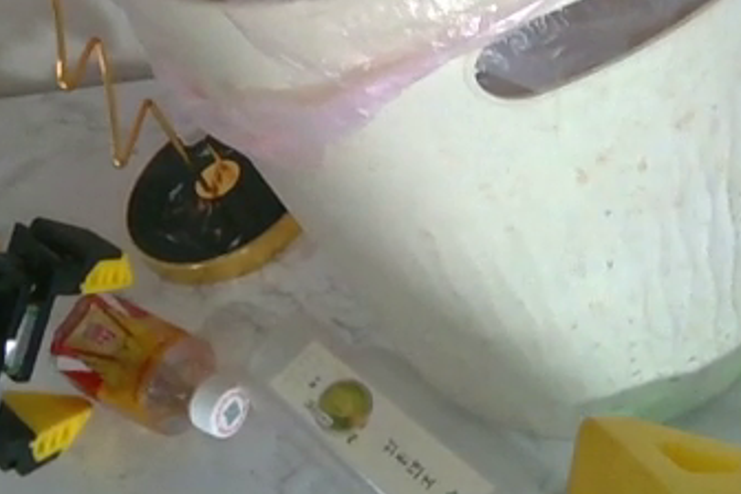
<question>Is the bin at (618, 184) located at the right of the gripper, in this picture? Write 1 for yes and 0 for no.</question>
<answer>1</answer>
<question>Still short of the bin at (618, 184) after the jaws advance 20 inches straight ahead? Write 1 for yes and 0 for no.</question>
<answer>0</answer>
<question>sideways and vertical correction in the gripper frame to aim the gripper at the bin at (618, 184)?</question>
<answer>4.5 inches right and 2.5 inches down</answer>
